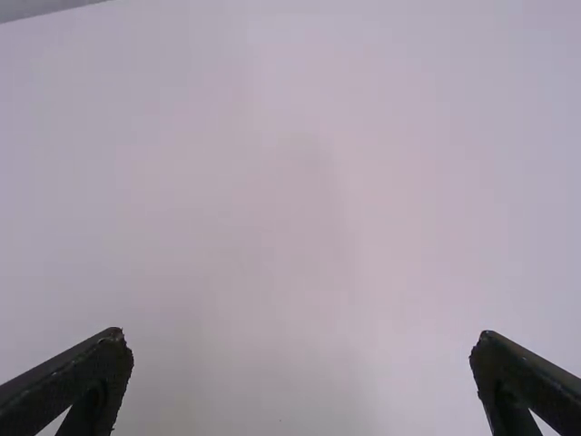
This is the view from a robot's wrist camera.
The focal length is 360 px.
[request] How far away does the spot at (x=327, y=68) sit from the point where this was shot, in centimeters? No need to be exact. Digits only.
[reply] 25
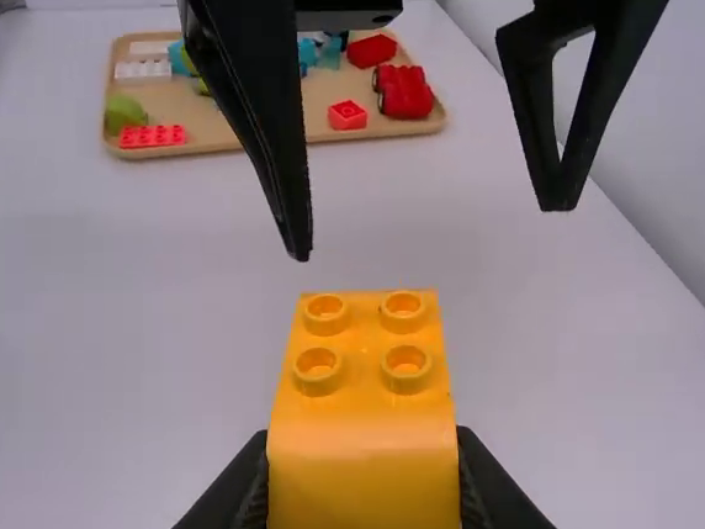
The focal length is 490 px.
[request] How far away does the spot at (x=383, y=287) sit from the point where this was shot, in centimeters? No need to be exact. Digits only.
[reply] 40
